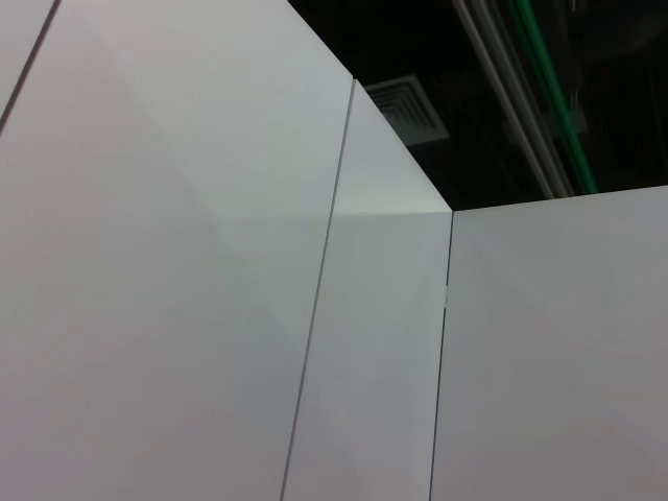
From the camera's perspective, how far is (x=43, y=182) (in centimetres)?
48.8

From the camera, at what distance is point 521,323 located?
1.012 m

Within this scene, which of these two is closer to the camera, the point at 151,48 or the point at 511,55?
the point at 151,48

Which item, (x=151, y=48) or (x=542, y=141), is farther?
(x=542, y=141)

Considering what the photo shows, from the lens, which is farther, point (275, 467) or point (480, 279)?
point (480, 279)

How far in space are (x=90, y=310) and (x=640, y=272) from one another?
2.576 feet

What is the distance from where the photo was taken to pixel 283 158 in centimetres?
74.8

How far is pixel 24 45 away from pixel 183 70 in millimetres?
167

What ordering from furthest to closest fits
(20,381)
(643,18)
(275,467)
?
1. (643,18)
2. (275,467)
3. (20,381)

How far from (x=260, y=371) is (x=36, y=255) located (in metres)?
0.273

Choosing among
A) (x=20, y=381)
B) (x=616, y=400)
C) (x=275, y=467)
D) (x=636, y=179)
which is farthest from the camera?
(x=636, y=179)

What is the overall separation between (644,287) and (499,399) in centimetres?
26.7

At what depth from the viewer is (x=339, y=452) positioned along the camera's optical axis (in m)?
0.778

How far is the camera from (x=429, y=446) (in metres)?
0.975

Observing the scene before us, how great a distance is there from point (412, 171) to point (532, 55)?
5.444 feet

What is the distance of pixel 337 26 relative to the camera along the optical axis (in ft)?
8.593

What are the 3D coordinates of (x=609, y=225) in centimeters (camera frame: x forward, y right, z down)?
(100.0, 43.9, -4.3)

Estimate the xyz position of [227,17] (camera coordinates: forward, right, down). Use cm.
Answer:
(69.0, -10.8, -25.5)

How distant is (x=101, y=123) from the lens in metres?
0.539

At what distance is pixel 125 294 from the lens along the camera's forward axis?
0.539 metres

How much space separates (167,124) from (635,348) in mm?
712

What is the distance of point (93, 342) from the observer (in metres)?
0.509

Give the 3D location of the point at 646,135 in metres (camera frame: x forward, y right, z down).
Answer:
(2.808, 1.396, -0.517)
